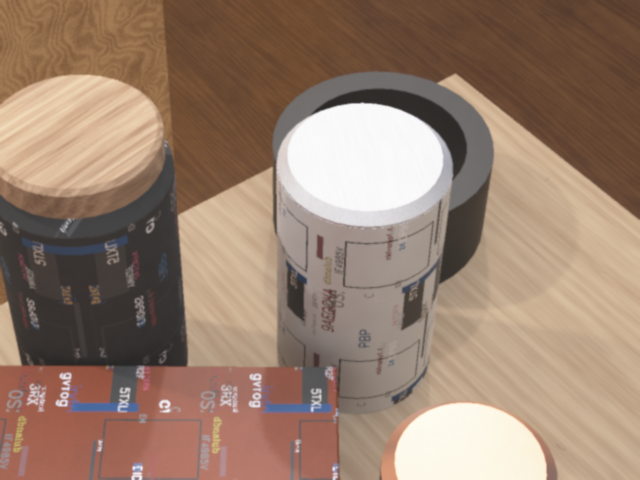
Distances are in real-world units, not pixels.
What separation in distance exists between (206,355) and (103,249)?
4.82 inches

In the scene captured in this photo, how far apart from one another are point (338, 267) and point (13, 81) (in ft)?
1.74

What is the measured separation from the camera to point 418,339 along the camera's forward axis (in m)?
0.57

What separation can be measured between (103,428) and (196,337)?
10.3 cm

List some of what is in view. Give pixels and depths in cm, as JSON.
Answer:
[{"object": "jar", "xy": [90, 226], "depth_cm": 50.1}]

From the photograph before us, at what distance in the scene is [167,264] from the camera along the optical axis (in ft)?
1.77

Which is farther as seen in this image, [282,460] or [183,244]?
[183,244]

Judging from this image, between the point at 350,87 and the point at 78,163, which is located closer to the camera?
the point at 78,163

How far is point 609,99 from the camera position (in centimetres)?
199.0

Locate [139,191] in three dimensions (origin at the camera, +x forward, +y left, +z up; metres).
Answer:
(0.504, 0.064, 0.017)

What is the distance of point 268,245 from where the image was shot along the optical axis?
66.2 cm

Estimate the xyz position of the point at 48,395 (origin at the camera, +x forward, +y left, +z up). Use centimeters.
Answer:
(53.8, 10.3, -5.9)

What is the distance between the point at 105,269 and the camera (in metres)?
0.52

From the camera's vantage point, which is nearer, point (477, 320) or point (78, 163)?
point (78, 163)

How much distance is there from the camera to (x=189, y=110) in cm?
195.5

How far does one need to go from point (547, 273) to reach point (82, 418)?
9.28 inches

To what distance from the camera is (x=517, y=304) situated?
641mm

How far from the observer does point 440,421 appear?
1.415 feet
